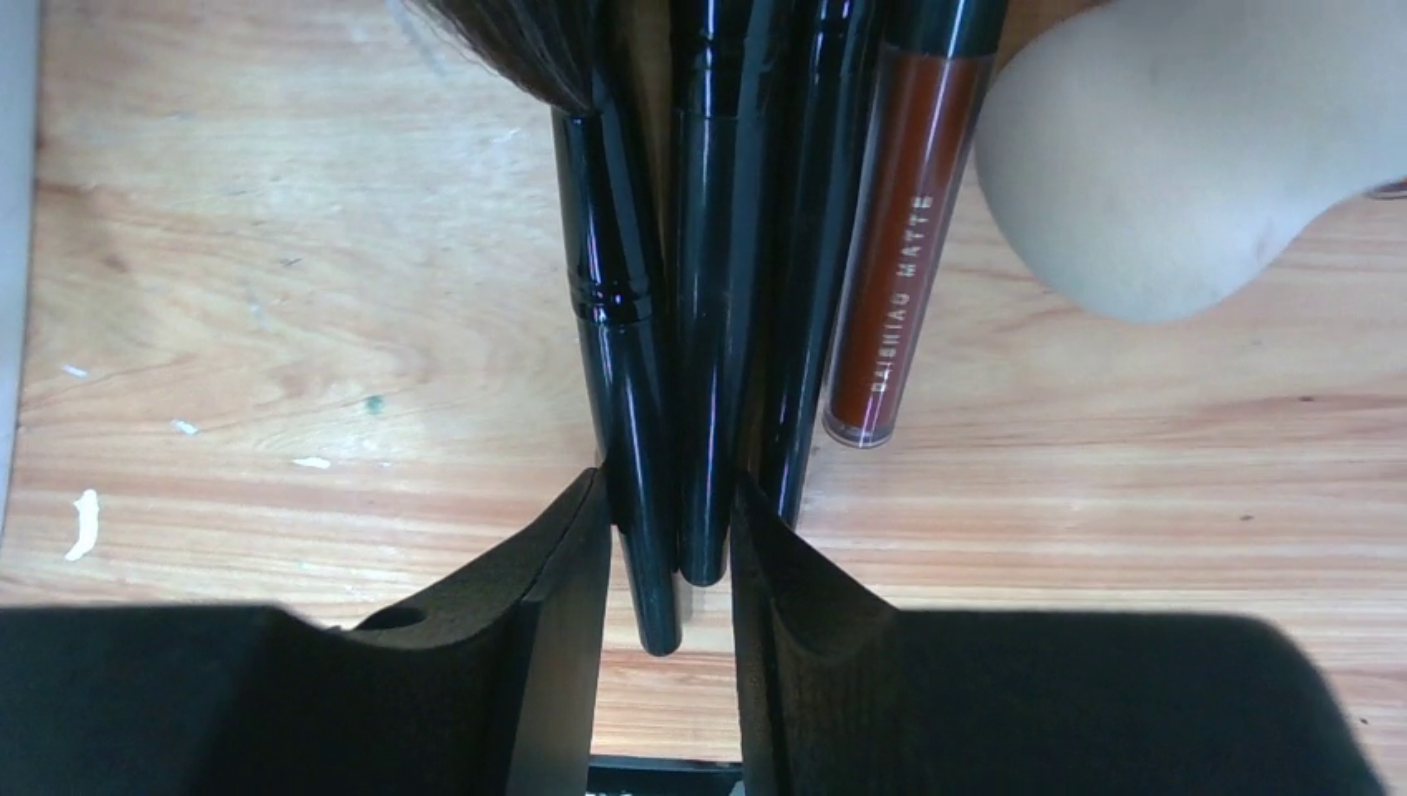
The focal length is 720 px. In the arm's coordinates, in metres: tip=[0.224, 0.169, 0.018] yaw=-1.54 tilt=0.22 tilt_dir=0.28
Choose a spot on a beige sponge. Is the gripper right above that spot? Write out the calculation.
Beige sponge: pixel (1195, 150)
Spot straight below the gripper: (668, 487)
Error right in the picture ≈ 0.061 m
Error up in the picture ≈ 0.080 m
Picture right, in the arm's axes = (cos(yaw), sin(yaw)) = (cos(-1.54), sin(-1.54)) = (0.031, -1.000)
Picture up, in the arm's axes = (-sin(yaw), cos(yaw)) = (1.000, 0.031)
Move = error right × picture right + error up × picture up = 0.061 × (0.031, -1.000) + 0.080 × (1.000, 0.031) = (0.082, -0.059) m
Goal = tip + move = (0.224, 0.169) + (0.082, -0.059) = (0.306, 0.110) m
Length of the move = √(0.082² + (-0.059)²) = 0.101 m
Lined up (within 0.02 m)? 0.101 ≥ 0.02, so no
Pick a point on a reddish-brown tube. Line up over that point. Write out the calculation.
Reddish-brown tube: pixel (898, 218)
Spot straight below the gripper: (668, 487)
Error right in the picture ≈ 0.035 m
Error up in the picture ≈ 0.064 m
Picture right, in the arm's axes = (cos(yaw), sin(yaw)) = (cos(-1.54), sin(-1.54)) = (0.031, -1.000)
Picture up, in the arm's axes = (-sin(yaw), cos(yaw)) = (1.000, 0.031)
Move = error right × picture right + error up × picture up = 0.035 × (0.031, -1.000) + 0.064 × (1.000, 0.031) = (0.065, -0.033) m
Goal = tip + move = (0.224, 0.169) + (0.065, -0.033) = (0.289, 0.136) m
Length of the move = √(0.065² + (-0.033)²) = 0.073 m
Lined up before moving (within 0.02 m)? 0.073 ≥ 0.02, so no
